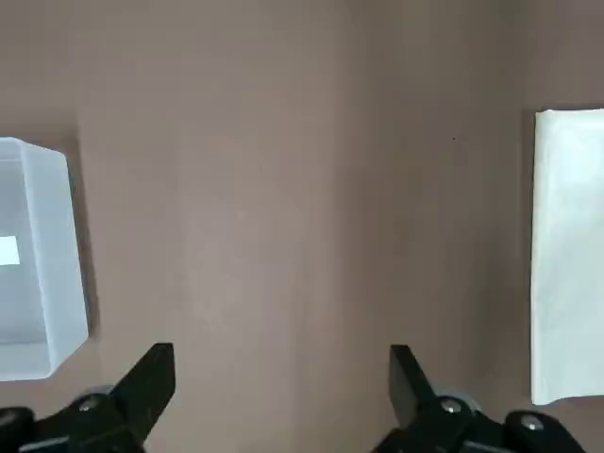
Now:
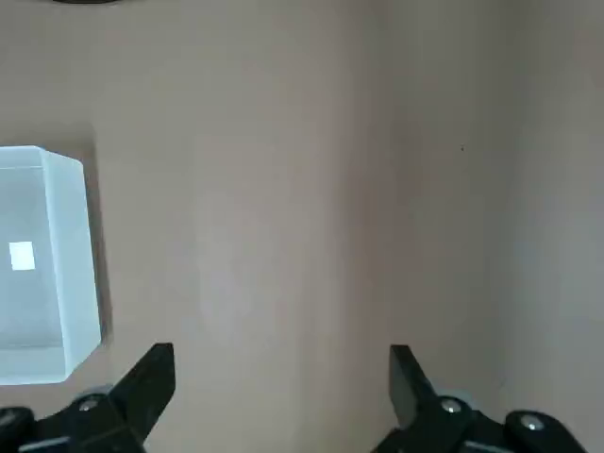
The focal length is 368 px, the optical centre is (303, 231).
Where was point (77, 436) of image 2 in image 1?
on the gripper
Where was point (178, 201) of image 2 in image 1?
[164, 194]
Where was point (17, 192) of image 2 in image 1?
out of view
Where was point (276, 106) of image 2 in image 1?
[263, 95]
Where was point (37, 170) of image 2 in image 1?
[16, 163]
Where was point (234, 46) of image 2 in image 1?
[219, 34]
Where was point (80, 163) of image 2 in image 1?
[63, 156]
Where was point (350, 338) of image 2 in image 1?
[340, 331]
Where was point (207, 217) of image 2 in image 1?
[193, 210]
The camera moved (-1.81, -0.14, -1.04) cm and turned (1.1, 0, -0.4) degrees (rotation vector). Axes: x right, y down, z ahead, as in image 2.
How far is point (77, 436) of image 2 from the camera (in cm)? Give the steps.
In image 1: it moves with the camera, so can't triangulate
Estimated depth: about 8.2 cm
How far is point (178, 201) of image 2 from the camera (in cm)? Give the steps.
In image 1: (164, 194)
Lens distortion: small
Corrected for the turn = (164, 194) rotated by (-1.1, 0, 0.4) degrees = (164, 200)
Parallax in x = 164 - 178 = -14 px
Pixels from centre = 164 - 303 = -139 px
Depth = (focal length * move right - pixels from centre * move ahead) / parallax = (368 * (-1.81) - (-139) * (-1.04)) / (-14) = (-666.08 - 144.56) / (-14) = -810.64 / (-14) = 57.9 cm
